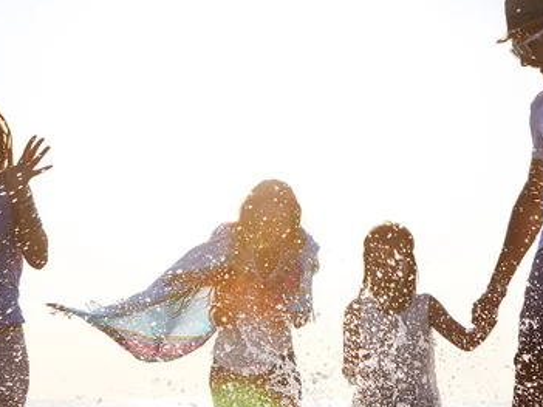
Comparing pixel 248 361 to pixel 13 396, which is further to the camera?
pixel 248 361

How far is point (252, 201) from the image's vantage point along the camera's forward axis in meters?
5.97

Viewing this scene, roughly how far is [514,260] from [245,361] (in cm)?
171

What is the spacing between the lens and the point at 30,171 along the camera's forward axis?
16.1 feet

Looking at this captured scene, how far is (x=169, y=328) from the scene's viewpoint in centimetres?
608

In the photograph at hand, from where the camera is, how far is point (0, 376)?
467 centimetres

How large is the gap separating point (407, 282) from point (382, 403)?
0.85m

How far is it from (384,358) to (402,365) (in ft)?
0.45

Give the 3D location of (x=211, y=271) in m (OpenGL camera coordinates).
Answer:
(-0.39, -0.44, -5.93)

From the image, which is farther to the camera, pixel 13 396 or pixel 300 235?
pixel 300 235

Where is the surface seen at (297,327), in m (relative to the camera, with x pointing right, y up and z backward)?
(0.17, -0.79, -5.87)

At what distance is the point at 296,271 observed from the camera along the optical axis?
5.90 meters

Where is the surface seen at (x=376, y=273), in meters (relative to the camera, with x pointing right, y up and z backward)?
(0.74, -0.49, -6.47)

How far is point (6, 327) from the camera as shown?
4741mm

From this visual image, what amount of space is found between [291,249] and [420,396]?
4.44 ft

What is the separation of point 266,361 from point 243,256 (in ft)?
2.34

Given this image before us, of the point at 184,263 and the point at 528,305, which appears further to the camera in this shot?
the point at 184,263

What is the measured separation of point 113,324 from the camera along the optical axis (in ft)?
19.7

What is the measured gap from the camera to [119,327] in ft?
19.8

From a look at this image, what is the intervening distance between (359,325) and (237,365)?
120 cm

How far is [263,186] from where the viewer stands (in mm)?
6037
